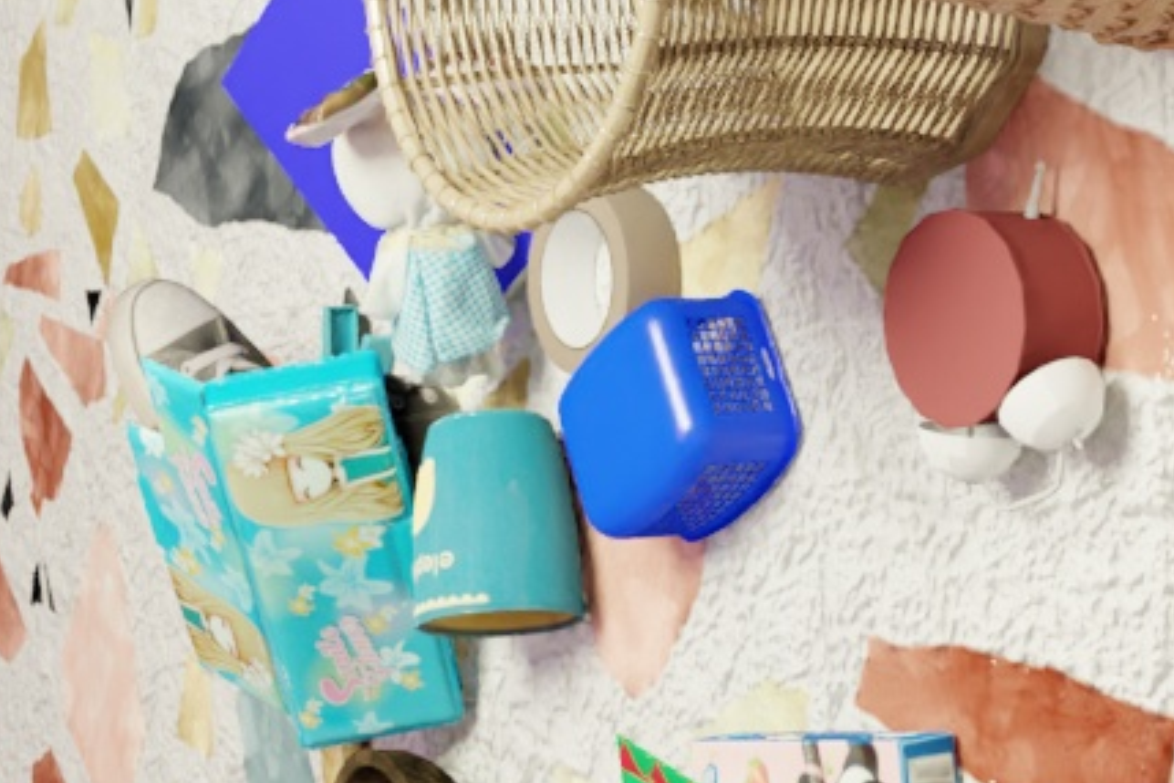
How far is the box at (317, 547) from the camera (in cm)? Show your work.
Opposite edges: (247, 369), (343, 744)
Actual size ≈ 20.3 cm
Size in pixels = √((343 − 247)² + (744 − 369)²) = 387 px
Focal length ≈ 2510 px
Distance from the camera = focal length × actual size / size in pixels = 2510 × 20.3 / 387 = 131.7 cm
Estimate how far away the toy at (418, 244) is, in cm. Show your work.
Opposite edges: (348, 82), (495, 387)
Actual size ≈ 16.9 cm
Size in pixels = √((495 − 348)² + (387 − 82)²) = 339 px
Distance from the camera = focal length × actual size / size in pixels = 2510 × 16.9 / 339 = 125.1 cm
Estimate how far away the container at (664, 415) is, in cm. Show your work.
Opposite edges: (687, 298), (687, 541)
Actual size ≈ 11.0 cm
Size in pixels = 541 − 298 = 243 px
Distance from the camera = focal length × actual size / size in pixels = 2510 × 11.0 / 243 = 113.6 cm
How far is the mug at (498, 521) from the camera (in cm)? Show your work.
Opposite edges: (498, 407), (498, 634)
Actual size ≈ 11.4 cm
Size in pixels = 634 − 407 = 227 px
Distance from the camera = focal length × actual size / size in pixels = 2510 × 11.4 / 227 = 126.1 cm
